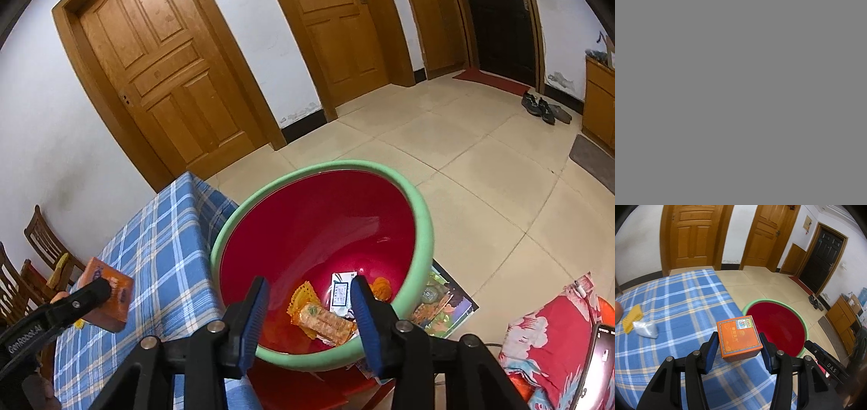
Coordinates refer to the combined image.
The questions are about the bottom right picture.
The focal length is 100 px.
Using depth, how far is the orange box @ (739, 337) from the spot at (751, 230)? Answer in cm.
Roughly 167.8cm.
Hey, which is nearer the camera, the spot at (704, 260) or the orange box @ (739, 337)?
The orange box @ (739, 337).
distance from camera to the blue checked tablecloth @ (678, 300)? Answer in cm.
Roughly 22.7cm.
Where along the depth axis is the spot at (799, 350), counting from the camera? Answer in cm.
Roughly 24.4cm.
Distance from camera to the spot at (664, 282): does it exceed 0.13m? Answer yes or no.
Yes.
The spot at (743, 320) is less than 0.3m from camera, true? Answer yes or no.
Yes.
